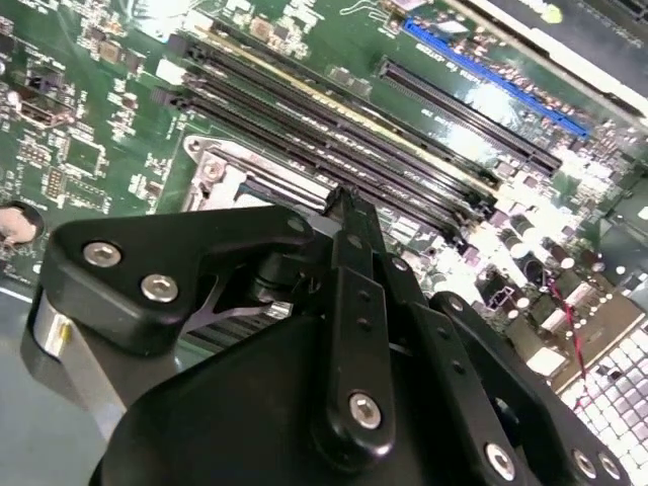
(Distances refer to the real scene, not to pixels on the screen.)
The distance of point <254, 233> from point <53, 248> is about 4.5 cm.
The scene depth at point <316, 119> is 17.4 cm.
From the lens, point <559, 139> is about 17.8 cm away.
The nearer to the camera, of point <254, 233> and point <18, 329>, is point <254, 233>.
